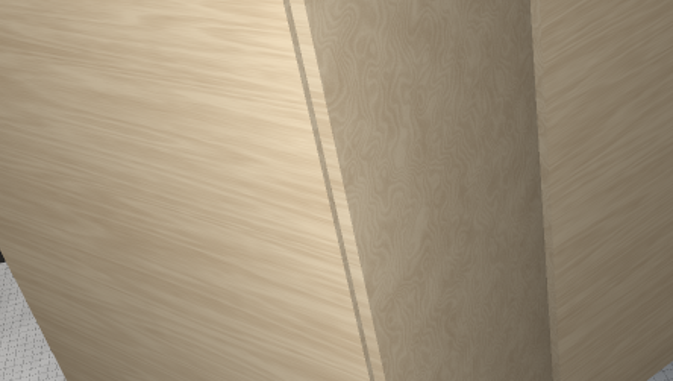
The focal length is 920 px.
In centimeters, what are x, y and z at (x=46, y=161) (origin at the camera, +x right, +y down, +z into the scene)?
(-16.0, -1.6, 49.6)

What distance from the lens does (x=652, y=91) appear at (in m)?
0.593

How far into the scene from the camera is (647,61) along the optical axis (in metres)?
0.577

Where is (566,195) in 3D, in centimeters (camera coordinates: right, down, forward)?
(14.0, 0.2, 58.7)

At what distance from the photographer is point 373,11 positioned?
36.9 centimetres

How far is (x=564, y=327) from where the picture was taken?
25.72 inches

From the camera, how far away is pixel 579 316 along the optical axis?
2.161 feet

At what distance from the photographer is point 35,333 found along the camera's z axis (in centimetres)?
91.9

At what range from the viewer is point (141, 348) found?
57.7 cm

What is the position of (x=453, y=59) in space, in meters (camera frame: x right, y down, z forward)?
(0.054, -0.061, 0.440)

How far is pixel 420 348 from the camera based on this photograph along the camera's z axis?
479 millimetres

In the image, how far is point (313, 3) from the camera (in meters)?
0.332
